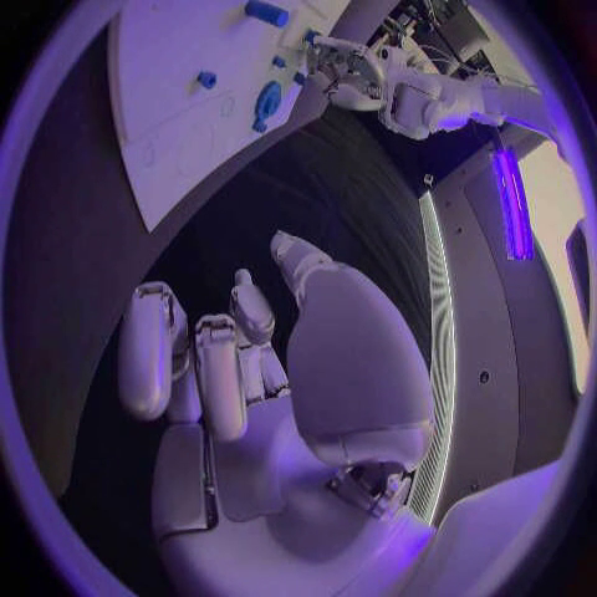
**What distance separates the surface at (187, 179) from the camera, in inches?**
about 7.0 inches

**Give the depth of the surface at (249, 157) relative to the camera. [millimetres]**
about 327 millimetres

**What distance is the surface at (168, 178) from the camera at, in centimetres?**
about 14.4 centimetres

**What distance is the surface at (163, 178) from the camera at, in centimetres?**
about 13.7 centimetres

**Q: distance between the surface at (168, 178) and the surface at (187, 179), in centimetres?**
about 3.7 centimetres

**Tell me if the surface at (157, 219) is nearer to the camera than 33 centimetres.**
yes

